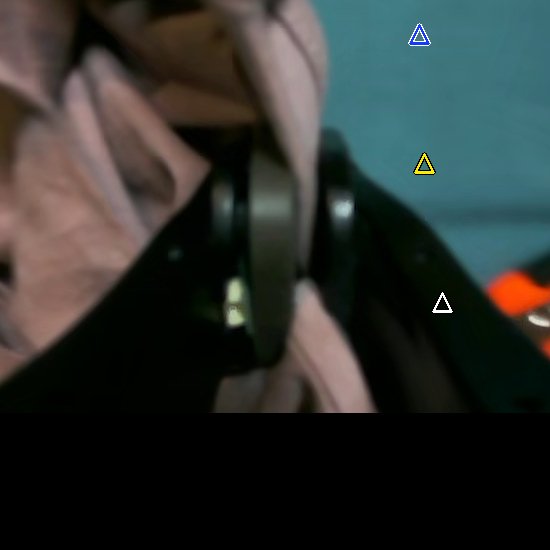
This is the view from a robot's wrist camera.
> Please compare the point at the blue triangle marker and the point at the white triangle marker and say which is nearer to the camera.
Between the point at the blue triangle marker and the point at the white triangle marker, the one that comes first in depth is the point at the white triangle marker.
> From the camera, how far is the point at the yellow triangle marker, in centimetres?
The camera sees the point at the yellow triangle marker at a depth of 16.1 centimetres.
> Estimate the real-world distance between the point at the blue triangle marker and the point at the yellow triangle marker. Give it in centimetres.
The distance of the point at the blue triangle marker from the point at the yellow triangle marker is about 3.8 centimetres.
